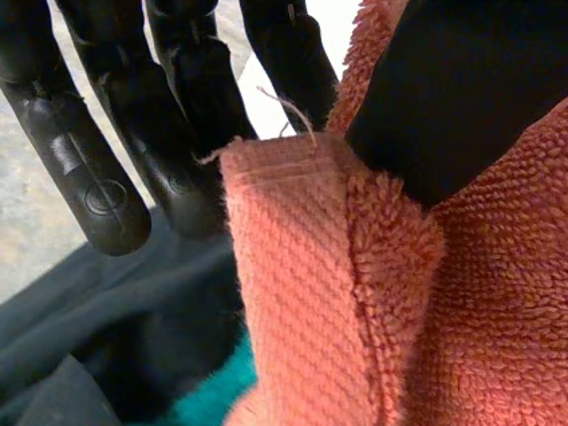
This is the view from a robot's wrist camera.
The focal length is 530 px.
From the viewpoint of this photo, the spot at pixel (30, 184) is 0.511 m away.
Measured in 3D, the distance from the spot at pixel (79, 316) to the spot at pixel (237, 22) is 0.443 m.
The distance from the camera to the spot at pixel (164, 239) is 0.267 m.
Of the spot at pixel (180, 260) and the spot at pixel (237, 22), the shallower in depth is the spot at pixel (180, 260).
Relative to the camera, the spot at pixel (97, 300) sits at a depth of 0.228 m.
